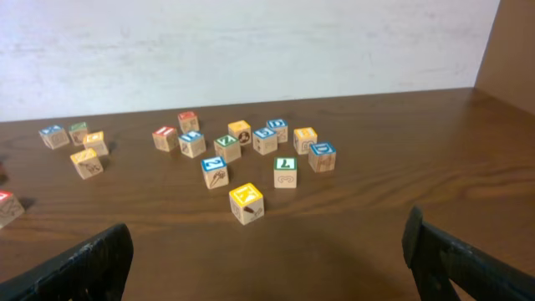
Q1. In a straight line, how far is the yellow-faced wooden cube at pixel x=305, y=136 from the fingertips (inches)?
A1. 13.3

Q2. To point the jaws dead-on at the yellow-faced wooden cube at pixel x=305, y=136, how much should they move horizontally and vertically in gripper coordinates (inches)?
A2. right 2.4, down 3.4

